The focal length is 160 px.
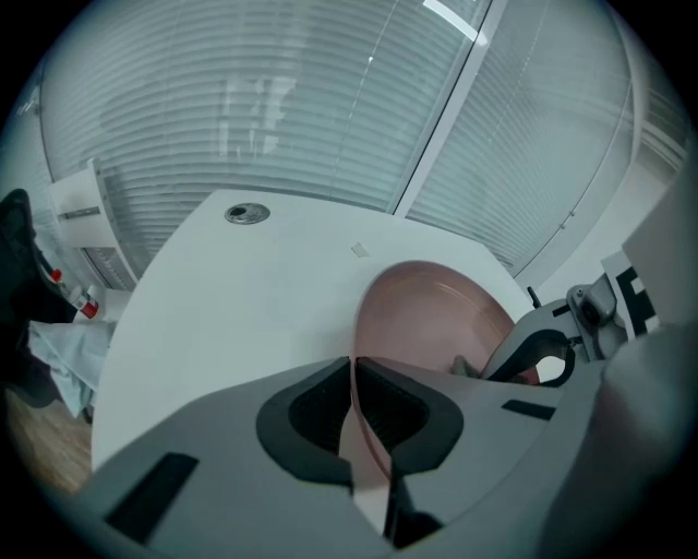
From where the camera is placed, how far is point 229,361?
0.311 ft

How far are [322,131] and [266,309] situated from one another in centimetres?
30.7

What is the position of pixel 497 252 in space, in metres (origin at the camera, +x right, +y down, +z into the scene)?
(0.661, -0.116, 0.587)

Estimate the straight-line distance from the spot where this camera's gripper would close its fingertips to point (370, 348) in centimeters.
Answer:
2.9

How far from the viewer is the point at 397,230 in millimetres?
308

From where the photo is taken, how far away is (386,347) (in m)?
0.142

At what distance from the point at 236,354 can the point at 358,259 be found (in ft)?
0.551

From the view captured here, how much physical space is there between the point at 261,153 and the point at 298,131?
0.080m

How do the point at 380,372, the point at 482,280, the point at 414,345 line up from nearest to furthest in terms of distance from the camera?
the point at 380,372
the point at 414,345
the point at 482,280

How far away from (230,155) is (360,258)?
12.33 inches

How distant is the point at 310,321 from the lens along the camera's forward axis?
0.137 metres

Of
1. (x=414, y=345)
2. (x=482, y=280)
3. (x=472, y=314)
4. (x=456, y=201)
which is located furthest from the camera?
(x=456, y=201)

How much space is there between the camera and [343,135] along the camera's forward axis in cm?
24.5

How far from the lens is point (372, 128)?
0.240 meters

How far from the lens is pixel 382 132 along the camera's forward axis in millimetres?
248

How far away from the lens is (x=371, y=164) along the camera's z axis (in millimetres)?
294

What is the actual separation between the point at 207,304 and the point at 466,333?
27.7 cm

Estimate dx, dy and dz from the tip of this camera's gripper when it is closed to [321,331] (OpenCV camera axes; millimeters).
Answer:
(-32, -9, 24)

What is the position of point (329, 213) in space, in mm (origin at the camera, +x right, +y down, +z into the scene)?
(-35, -114, 275)

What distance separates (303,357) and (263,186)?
332 mm

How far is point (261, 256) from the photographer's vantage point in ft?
0.550

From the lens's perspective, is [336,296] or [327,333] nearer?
[327,333]

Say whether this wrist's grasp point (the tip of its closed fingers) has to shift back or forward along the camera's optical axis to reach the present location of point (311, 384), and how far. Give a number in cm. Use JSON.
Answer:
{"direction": "back", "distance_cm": 4.1}

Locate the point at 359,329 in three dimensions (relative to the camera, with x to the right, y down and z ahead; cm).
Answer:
(0.8, 4.3, 13.7)

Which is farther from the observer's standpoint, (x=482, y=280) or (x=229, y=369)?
(x=482, y=280)

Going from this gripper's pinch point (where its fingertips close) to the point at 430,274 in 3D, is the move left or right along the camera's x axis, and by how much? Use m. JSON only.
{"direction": "right", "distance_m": 0.095}

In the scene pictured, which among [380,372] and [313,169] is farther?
[313,169]
